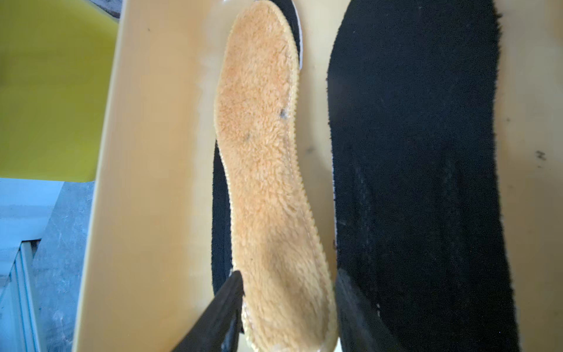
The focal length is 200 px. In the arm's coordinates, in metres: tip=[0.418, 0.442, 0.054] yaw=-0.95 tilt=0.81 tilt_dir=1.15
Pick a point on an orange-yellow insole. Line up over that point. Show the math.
Orange-yellow insole: at (261, 159)
Going straight down, the gripper lands at: (290, 281)
Gap right in the image ≈ -0.022 m
Gap up in the image ≈ 0.062 m
Image right, in the arm's axes = (cos(yaw), sin(yaw)) = (cos(-0.95), sin(-0.95)) = (0.582, -0.813)
Image up, in the arm's axes = (-sin(yaw), cos(yaw)) = (0.813, 0.582)
Move = gap right · image right + gap up · image up = -0.022 · (0.582, -0.813) + 0.062 · (0.813, 0.582) = (0.038, 0.054) m
New position = tip + move = (0.418, 0.442) + (0.038, 0.054) = (0.456, 0.496) m
Distance to move = √(0.038² + 0.054²) = 0.066 m
Already lined up (within 0.02 m)? 0.066 ≥ 0.02, so no
